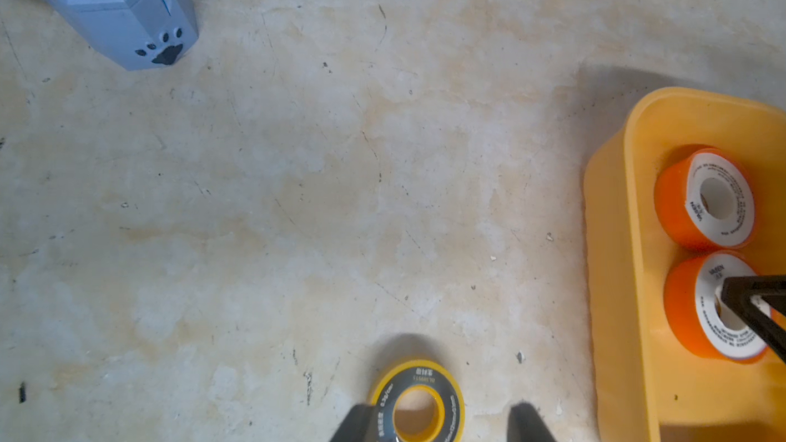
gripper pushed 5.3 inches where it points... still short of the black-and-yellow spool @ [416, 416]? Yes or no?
no
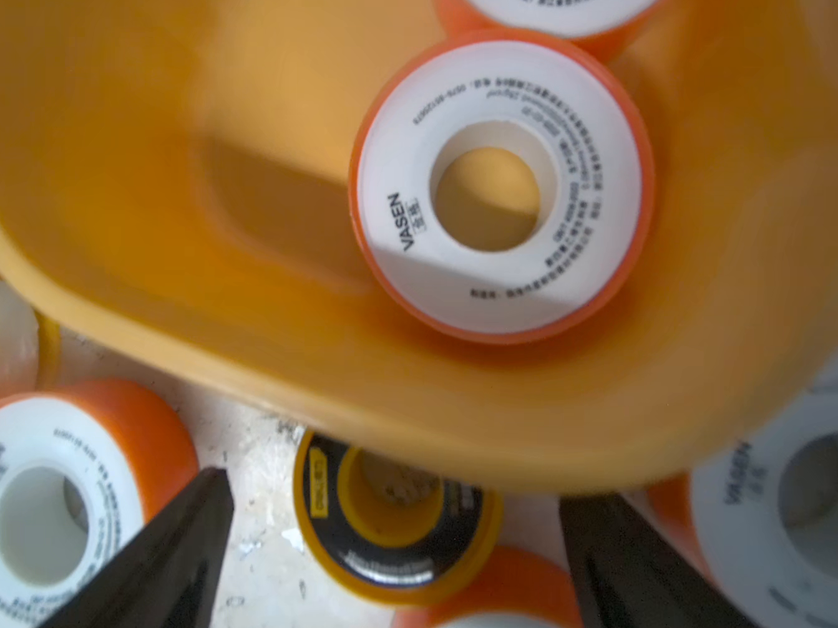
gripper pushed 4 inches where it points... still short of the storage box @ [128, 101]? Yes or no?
no
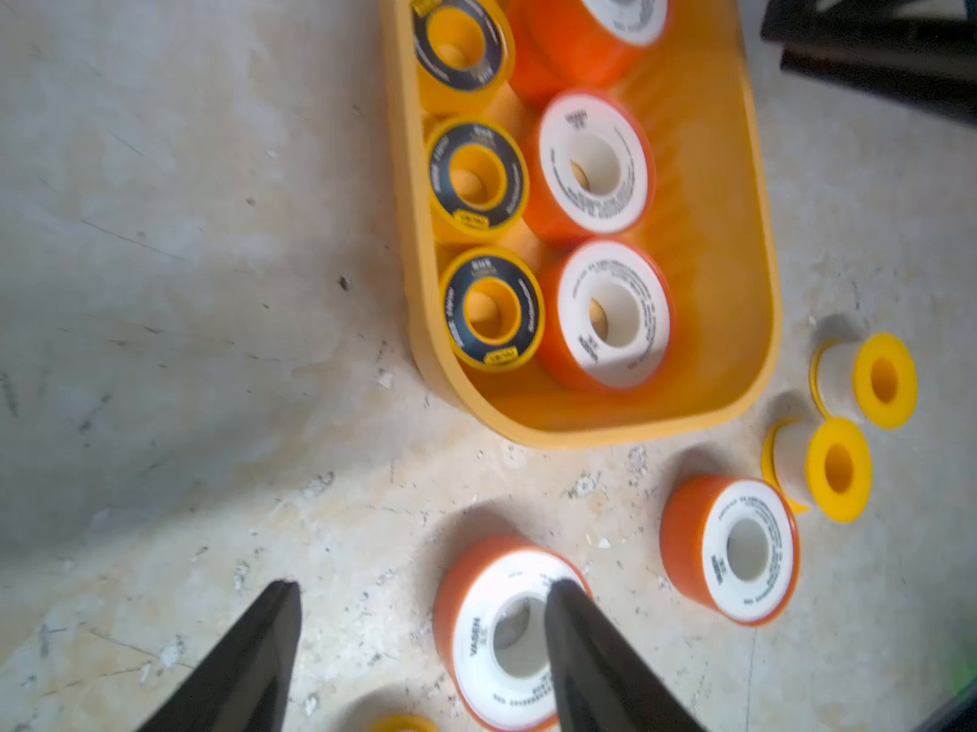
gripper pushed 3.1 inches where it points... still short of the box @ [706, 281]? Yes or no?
yes
